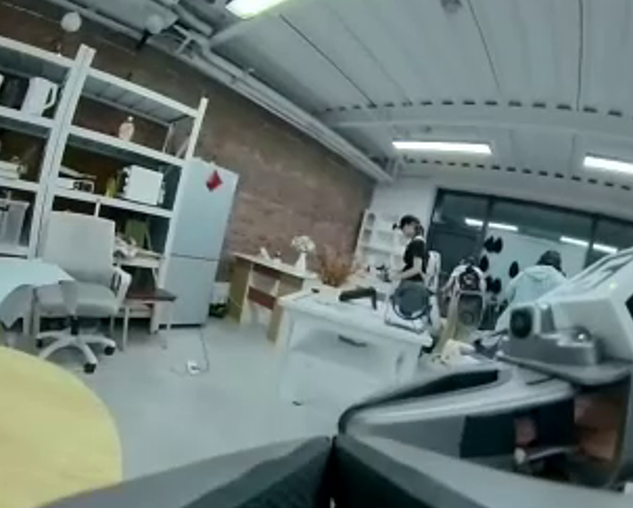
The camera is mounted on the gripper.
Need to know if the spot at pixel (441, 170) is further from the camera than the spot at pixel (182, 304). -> yes
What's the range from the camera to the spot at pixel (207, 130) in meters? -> Somewhere near 3.12m.
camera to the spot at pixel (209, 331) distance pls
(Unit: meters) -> Somewhere near 2.82m.
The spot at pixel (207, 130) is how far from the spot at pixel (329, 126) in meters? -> The distance is about 1.62m.
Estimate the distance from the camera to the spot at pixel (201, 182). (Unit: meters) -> I'd estimate 2.59m.
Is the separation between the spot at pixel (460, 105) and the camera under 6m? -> yes
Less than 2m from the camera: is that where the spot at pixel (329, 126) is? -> no
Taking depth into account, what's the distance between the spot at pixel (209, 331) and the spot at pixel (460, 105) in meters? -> About 3.41m.
